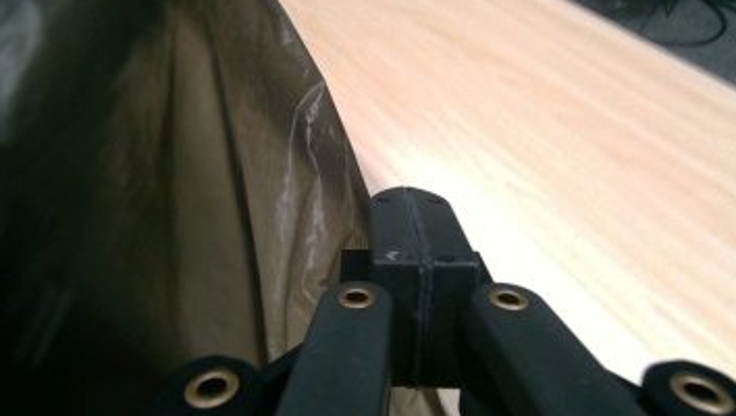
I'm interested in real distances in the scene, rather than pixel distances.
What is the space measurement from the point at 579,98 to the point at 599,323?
0.16 metres

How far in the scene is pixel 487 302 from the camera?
0.07 metres

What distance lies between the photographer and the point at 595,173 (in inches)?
10.95

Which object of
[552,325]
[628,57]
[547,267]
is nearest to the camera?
[552,325]

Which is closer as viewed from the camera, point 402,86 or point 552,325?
point 552,325

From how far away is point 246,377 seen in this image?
0.06 metres

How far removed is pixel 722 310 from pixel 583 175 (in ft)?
0.32

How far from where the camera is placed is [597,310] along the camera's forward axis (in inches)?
9.06

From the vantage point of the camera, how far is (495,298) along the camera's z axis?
7.2cm

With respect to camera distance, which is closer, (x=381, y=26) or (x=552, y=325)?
(x=552, y=325)

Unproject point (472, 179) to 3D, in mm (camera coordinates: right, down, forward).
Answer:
(65, -18, 280)

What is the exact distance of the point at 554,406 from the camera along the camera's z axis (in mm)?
51

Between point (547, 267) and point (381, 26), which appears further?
point (381, 26)

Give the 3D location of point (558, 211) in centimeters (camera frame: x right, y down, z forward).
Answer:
(11.0, 0.2, 26.4)

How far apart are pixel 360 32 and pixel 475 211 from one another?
19.3cm

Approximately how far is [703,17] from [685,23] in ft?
0.25

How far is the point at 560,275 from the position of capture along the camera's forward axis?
0.24 meters

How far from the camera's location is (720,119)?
297 mm

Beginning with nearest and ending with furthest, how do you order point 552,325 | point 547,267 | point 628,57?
point 552,325 < point 547,267 < point 628,57

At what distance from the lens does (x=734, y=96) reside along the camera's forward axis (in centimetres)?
30.9

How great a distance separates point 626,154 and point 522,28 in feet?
0.47

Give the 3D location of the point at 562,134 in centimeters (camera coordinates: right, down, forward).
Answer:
(12.8, -4.9, 29.8)
